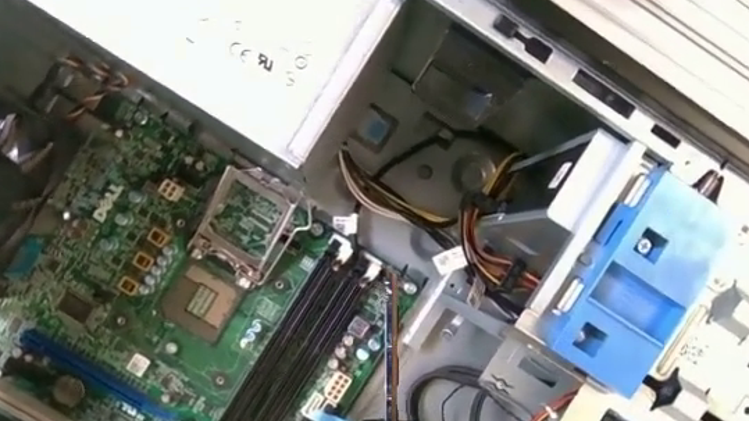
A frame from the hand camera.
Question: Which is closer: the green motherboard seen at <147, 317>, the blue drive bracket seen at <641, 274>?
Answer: the blue drive bracket

